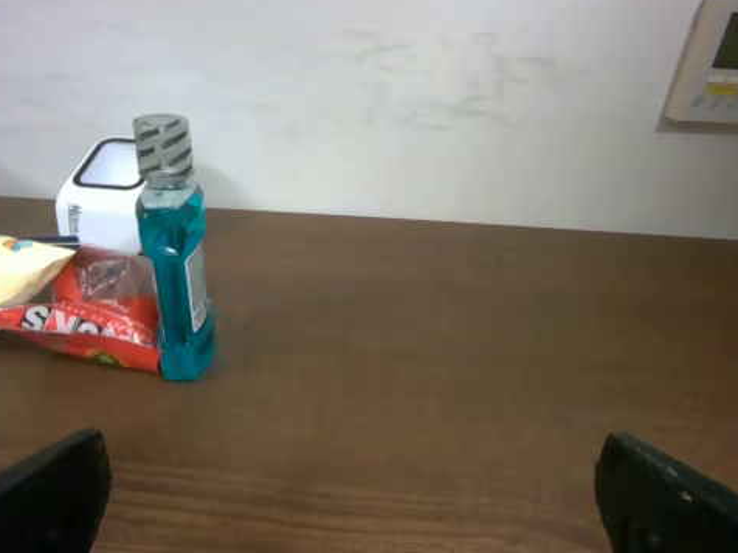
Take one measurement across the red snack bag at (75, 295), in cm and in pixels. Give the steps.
True size ≈ 7.8 cm
Edges: (65, 353), (83, 249)
Apparent size = √((83 - 65)² + (353 - 249)²) = 106 px
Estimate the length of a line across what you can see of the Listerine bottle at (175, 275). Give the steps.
True size ≈ 17.7 cm
Edges: (161, 115), (185, 379)
Apparent size = √((185 - 161)² + (379 - 115)²) = 265 px
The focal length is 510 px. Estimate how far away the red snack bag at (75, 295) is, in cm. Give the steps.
Depth = focal length · true size / apparent size = 510 · 7.8 / 106 = 37.5 cm
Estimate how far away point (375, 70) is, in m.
0.55
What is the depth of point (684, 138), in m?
0.58
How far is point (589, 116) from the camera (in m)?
0.57
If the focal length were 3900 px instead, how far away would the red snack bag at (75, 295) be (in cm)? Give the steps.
Depth = focal length · true size / apparent size = 3900 · 7.8 / 106 = 287.0 cm
